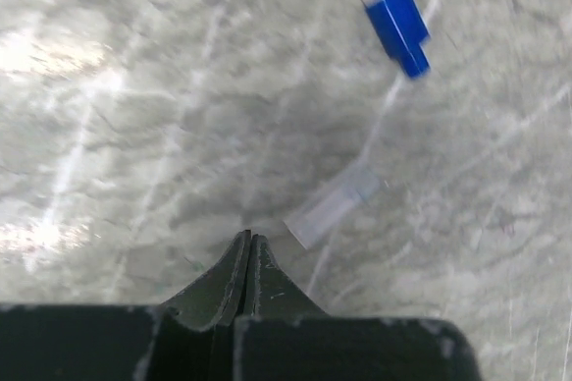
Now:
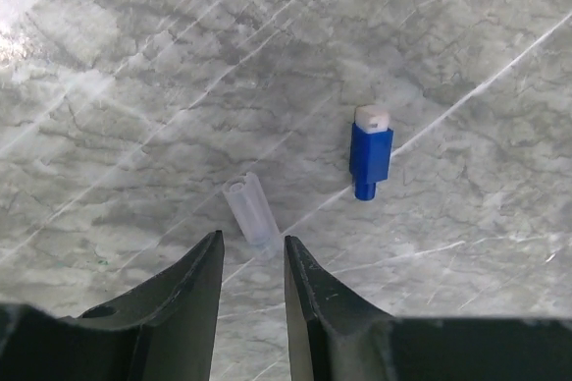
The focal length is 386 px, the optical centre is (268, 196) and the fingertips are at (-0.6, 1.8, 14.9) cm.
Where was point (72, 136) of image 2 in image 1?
[113, 141]
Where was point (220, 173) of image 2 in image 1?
[263, 119]
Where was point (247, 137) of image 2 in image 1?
[270, 70]
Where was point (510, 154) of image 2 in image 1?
out of view
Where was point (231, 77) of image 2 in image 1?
[224, 18]
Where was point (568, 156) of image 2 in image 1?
out of view
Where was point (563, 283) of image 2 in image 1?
out of view
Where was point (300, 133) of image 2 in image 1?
[317, 42]
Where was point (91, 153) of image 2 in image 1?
[138, 151]
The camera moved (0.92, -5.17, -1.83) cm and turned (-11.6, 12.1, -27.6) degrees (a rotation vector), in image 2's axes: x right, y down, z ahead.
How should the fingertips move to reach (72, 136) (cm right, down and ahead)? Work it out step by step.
Match in image 1: (113, 141)
Lens distortion: small
Without the rotation = (113, 141) rotated by (11.6, -12.1, 27.6) degrees = (69, -53)
Parallax in y = -53 - 136 = -189 px
Pixels from centre = -53 - 196 = -249 px
Depth = (focal length * move down - pixels from centre * move ahead) / parallax = (386 * (-5.17) - (-249) * (-1.83)) / (-189) = (-1995.62 - 455.67) / (-189) = -2451.29 / (-189) = 13.0 cm
Right of the camera = (x - centre x) * depth / focal length = (72 - 268) * 13.0 / 386 = -6.6 cm
Down from the camera = (y - centre y) * depth / focal length = (136 - 196) * 13.0 / 386 = -2.0 cm
From the fingertips = (right, down, depth) - fingertips = (-6.6, -2.0, 13.0) - (-0.6, 1.8, 14.9) = (-6.0, -3.8, -1.9) cm
Would closing now pinch that exact spot? no
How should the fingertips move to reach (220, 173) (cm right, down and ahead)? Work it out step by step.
Match in image 1: (263, 119)
Lens distortion: small
Without the rotation = (263, 119) rotated by (11.6, -12.1, 27.6) degrees = (239, 21)
Parallax in y = 21 - 173 = -152 px
Pixels from centre = 21 - 196 = -175 px
Depth = (focal length * move down - pixels from centre * move ahead) / parallax = (386 * (-5.17) - (-175) * (-1.83)) / (-152) = (-1995.62 - 320.25) / (-152) = -2315.87 / (-152) = 15.2 cm
Right of the camera = (x - centre x) * depth / focal length = (220 - 268) * 15.2 / 386 = -1.9 cm
Down from the camera = (y - centre y) * depth / focal length = (173 - 196) * 15.2 / 386 = -0.9 cm
From the fingertips = (right, down, depth) - fingertips = (-1.9, -0.9, 15.2) - (-0.6, 1.8, 14.9) = (-1.3, -2.7, 0.3) cm
Would closing now pinch that exact spot? no
